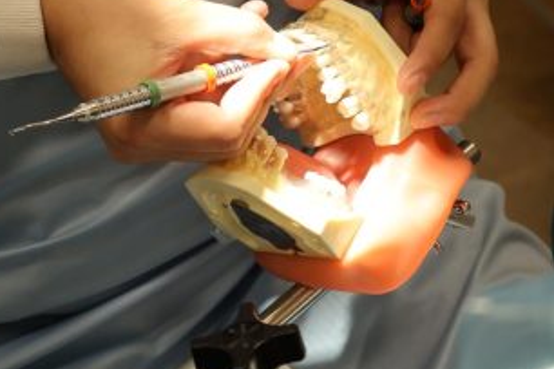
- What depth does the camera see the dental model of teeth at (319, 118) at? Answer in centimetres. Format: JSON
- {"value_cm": 92.9}
